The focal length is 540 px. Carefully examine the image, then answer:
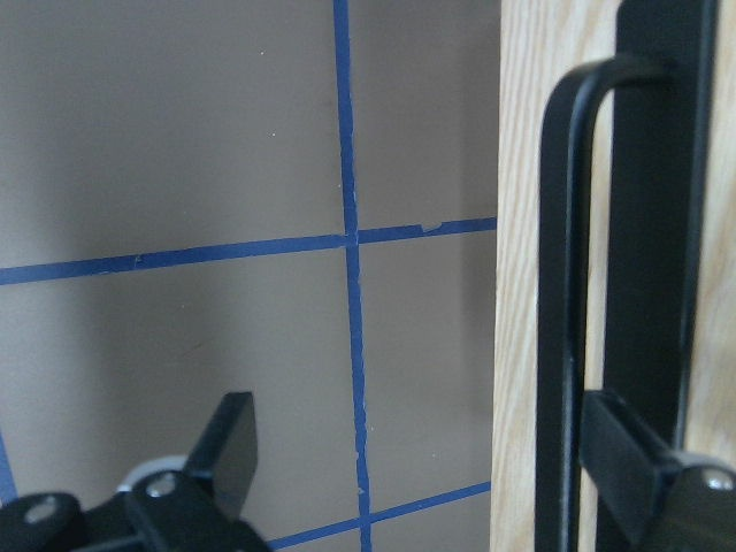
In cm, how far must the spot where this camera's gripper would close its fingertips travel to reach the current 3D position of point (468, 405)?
30.0

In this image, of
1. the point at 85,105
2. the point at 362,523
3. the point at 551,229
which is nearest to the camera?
the point at 551,229

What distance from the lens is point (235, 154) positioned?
1.102 ft

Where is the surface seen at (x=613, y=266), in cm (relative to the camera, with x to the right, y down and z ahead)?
(7.3, -0.3, 16.7)

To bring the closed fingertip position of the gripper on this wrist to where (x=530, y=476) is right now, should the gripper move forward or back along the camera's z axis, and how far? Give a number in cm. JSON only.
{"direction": "forward", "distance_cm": 8.3}

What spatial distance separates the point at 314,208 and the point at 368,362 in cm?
12.4

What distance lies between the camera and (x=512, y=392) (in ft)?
0.807

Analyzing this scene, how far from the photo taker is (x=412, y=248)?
0.392 metres

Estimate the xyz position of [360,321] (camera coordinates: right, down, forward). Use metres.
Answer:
(-0.012, 0.034, 0.393)

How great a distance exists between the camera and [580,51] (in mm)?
182

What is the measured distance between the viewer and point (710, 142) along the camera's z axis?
0.139 meters

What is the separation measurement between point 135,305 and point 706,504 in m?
0.324

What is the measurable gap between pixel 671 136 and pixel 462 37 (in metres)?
0.254

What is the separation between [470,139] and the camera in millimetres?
385

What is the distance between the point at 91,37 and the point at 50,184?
0.281 ft

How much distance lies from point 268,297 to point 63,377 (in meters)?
0.135

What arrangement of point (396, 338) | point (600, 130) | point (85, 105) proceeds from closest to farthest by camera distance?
point (600, 130)
point (85, 105)
point (396, 338)

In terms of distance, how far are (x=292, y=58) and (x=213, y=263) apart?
0.139m

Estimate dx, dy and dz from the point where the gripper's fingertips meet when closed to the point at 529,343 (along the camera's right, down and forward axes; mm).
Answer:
(53, -10, 67)

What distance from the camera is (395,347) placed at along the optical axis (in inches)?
16.05

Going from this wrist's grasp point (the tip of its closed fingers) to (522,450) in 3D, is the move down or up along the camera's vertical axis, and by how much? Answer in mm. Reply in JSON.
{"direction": "down", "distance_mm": 42}

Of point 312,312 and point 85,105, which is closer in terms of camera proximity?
point 85,105

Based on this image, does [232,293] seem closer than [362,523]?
Yes

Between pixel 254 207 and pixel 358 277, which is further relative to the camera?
pixel 358 277

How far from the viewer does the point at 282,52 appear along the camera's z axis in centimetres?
33.0

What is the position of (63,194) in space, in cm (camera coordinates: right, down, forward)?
(-18.2, -4.6, 31.1)

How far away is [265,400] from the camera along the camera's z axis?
15.11 inches
